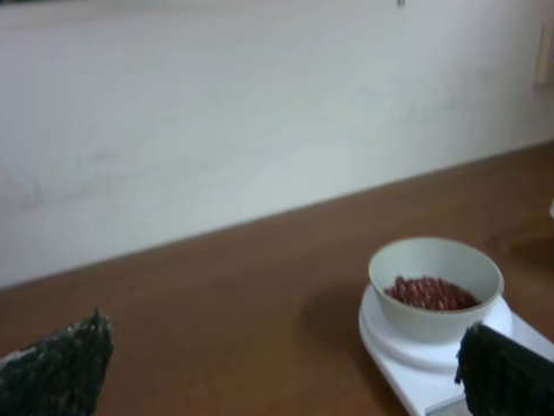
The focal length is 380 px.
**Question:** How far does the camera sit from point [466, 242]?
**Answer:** 21.1 in.

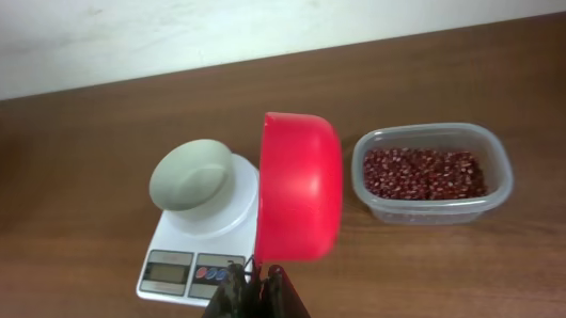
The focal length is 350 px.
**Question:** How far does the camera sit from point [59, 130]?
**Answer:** 29.8 in.

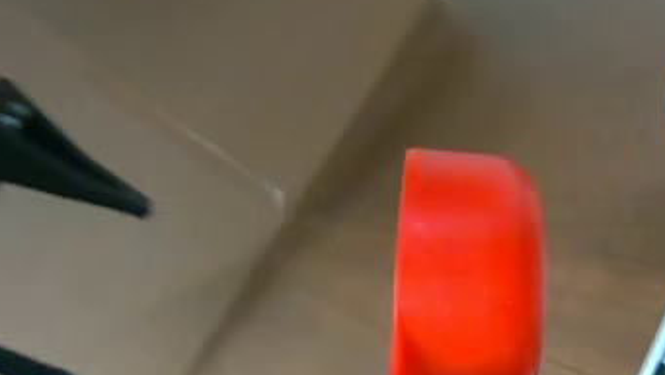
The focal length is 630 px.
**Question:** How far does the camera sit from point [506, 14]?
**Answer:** 26.8 in.

